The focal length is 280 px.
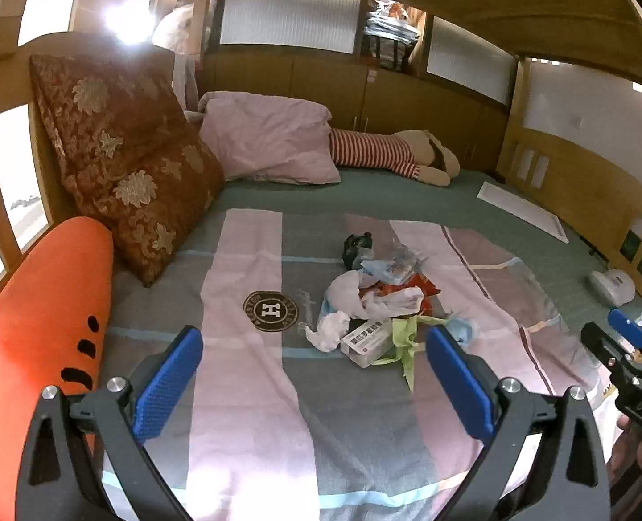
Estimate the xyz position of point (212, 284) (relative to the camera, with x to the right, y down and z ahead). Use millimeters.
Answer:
(-169, 39, 406)

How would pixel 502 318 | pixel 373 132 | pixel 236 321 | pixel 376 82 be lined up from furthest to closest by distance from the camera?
pixel 373 132 > pixel 376 82 > pixel 502 318 > pixel 236 321

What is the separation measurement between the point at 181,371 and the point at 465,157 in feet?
5.912

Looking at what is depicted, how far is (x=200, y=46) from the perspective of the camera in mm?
879

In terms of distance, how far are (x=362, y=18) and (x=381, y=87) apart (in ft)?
1.380

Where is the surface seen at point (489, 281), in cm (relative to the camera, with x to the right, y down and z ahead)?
(37.3, 4.8, 52.4)

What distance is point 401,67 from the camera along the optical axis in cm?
126.8

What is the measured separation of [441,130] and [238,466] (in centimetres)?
167.5

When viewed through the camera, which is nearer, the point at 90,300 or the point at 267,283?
the point at 90,300

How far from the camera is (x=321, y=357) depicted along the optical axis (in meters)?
0.336

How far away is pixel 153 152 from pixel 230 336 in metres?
0.360

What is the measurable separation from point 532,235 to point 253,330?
1007 mm

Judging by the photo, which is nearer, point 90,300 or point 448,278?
point 90,300

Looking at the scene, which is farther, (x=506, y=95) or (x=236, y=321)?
(x=506, y=95)

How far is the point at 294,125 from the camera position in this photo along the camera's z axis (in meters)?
0.861

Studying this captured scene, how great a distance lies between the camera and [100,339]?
8.93 inches

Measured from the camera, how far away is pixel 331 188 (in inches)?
32.67

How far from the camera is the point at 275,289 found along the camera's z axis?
42.8cm

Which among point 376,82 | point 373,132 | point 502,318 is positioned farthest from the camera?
point 373,132

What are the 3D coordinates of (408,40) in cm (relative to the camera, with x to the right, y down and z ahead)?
(54.1, -131.2, 119.0)

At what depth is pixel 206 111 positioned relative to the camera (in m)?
0.747

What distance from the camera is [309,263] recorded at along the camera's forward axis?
1.634 ft

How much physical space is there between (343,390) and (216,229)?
406 mm
